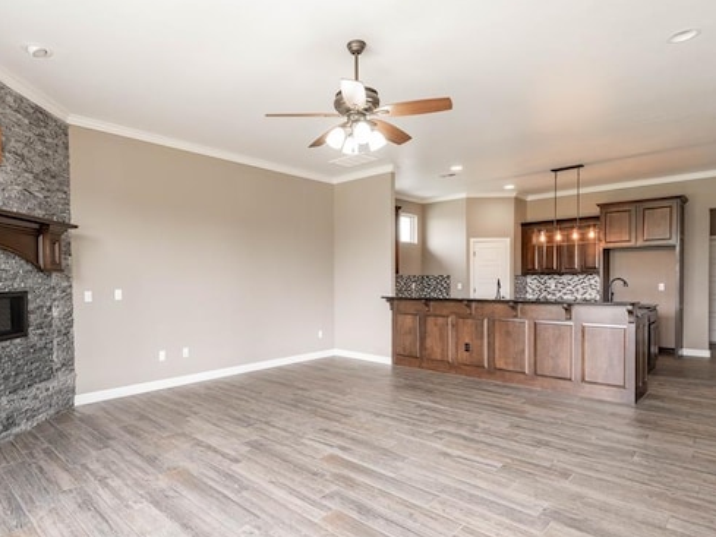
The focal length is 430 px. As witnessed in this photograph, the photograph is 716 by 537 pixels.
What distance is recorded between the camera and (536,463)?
3172 millimetres

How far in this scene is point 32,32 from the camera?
271 centimetres

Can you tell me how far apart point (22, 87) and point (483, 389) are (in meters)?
5.52

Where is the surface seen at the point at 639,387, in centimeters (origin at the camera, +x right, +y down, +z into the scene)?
(294, 126, 487)

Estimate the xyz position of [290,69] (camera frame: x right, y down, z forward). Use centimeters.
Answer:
(-55, -158, 338)

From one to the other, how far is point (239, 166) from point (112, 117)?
5.82 feet

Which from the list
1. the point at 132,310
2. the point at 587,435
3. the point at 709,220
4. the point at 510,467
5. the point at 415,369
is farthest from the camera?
the point at 709,220

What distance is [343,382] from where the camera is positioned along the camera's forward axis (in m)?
5.29

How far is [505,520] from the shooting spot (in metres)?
2.43

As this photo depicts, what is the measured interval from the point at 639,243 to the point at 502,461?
5670mm

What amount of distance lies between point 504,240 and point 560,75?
528cm

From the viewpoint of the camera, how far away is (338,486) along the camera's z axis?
2.71 m

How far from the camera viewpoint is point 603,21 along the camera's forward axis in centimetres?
294

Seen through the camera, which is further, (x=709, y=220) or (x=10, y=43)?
(x=709, y=220)

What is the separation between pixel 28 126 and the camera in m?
3.53

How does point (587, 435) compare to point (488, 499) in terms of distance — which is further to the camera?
point (587, 435)

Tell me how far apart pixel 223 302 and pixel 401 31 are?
12.7 feet

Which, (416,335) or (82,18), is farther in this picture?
(416,335)

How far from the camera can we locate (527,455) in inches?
129

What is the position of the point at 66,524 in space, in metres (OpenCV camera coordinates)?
(-1.58, 1.39, 2.15)

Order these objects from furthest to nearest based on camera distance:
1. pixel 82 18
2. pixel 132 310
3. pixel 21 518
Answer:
pixel 132 310 > pixel 82 18 > pixel 21 518

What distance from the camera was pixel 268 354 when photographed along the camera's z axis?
604 cm

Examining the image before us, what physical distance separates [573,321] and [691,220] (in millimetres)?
3966
